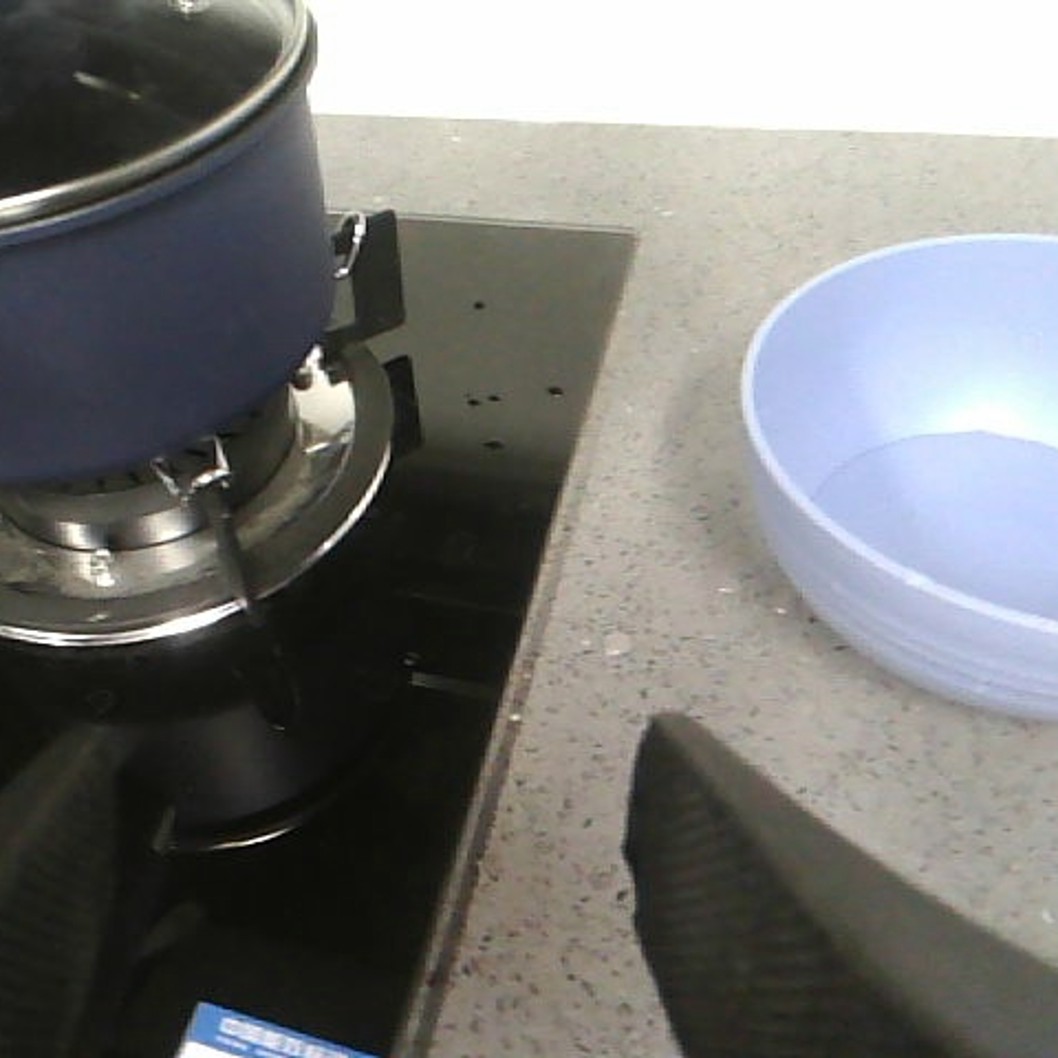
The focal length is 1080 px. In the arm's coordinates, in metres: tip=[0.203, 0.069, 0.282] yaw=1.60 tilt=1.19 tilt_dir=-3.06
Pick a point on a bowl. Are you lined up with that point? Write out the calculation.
Bowl: at (909, 391)
Spot straight below the gripper: below the picture
Error right in the picture ~ 0.149 m
Error up in the picture ~ 0.199 m
Picture right, in the arm's axes = (cos(yaw), sin(yaw)) = (cos(1.60), sin(1.60)) = (-0.029, 1.000)
Picture up, in the arm's axes = (-sin(yaw), cos(yaw)) = (-1.000, -0.029)
Move = error right * picture right + error up * picture up = 0.149 * (-0.029, 1.000) + 0.199 * (-1.000, -0.029) = (-0.203, 0.143) m
New position = tip + move = (0.203, 0.069) + (-0.203, 0.143) = (0.000, 0.212) m
Length of the move = sqrt((-0.203)**2 + 0.143**2) = 0.248 m
Lined up (within 0.02 m)? 0.248 >= 0.02, so no
